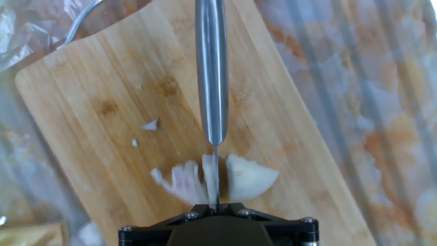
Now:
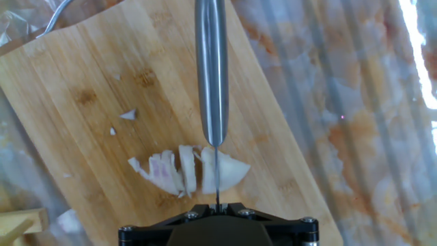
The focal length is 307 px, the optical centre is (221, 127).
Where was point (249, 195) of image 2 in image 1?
[278, 208]
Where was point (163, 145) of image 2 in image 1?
[186, 155]
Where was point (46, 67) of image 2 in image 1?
[67, 78]
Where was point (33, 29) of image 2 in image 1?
[54, 41]
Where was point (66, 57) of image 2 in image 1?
[87, 67]
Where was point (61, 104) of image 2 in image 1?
[82, 115]
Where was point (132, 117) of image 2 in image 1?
[154, 128]
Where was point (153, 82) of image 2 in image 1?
[175, 91]
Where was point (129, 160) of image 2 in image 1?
[151, 172]
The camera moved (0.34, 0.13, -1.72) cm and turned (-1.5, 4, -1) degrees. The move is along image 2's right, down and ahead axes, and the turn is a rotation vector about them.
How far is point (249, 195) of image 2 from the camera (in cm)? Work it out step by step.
In image 1: (278, 208)
Lens distortion: small
Without the rotation = (278, 208) rotated by (1.5, -4, 1) degrees = (254, 199)
Disparity in x = 254 - 249 = 5 px, too small to triangulate
Estimated depth ≈ 32.5 cm
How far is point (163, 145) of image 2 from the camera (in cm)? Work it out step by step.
In image 1: (186, 155)
Lens distortion: small
Without the rotation = (186, 155) rotated by (1.5, -4, 1) degrees = (164, 146)
Disparity in x = 164 - 163 = 1 px, too small to triangulate
Estimated depth ≈ 31.4 cm
